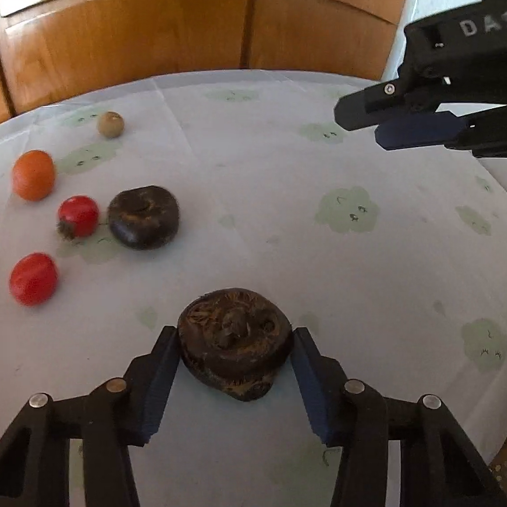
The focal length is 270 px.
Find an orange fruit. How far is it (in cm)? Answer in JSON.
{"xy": [33, 174], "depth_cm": 14.9}
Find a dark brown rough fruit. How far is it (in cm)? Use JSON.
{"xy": [234, 342], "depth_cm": 10.0}
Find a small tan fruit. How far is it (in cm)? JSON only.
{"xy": [111, 125], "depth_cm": 20.6}
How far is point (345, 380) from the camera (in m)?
0.078
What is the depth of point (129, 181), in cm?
18.5
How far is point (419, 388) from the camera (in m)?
0.113
